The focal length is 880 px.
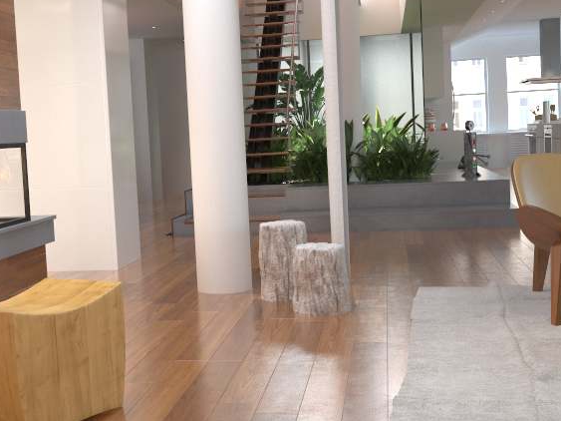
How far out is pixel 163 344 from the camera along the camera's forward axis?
12.9 feet

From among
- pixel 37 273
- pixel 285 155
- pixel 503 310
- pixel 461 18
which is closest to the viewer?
pixel 503 310

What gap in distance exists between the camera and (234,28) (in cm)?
506

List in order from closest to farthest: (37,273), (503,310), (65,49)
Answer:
(503,310) < (37,273) < (65,49)

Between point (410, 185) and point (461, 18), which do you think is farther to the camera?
point (461, 18)

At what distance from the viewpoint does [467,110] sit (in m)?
17.7

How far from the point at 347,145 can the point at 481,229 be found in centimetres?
193

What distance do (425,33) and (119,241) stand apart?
7.55 m

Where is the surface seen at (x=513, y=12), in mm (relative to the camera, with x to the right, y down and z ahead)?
(3502, -2984, 13578)

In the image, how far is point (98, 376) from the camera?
2.90 m

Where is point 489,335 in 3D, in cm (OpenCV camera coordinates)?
(89, 53, 387)

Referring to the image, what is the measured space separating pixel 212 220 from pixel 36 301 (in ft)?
7.24

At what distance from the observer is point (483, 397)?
3.00m

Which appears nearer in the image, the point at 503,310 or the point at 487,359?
the point at 487,359

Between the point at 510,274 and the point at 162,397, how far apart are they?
2.88 metres

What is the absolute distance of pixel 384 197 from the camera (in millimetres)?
8521

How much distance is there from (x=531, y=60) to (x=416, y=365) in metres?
15.2

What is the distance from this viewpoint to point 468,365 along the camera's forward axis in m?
3.38

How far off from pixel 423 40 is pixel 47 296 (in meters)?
10.3

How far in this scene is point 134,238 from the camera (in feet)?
21.8

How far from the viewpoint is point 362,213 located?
796 cm

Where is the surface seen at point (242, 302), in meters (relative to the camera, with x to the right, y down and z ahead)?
(-0.21, 0.50, 4.82)

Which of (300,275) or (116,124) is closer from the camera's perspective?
(300,275)
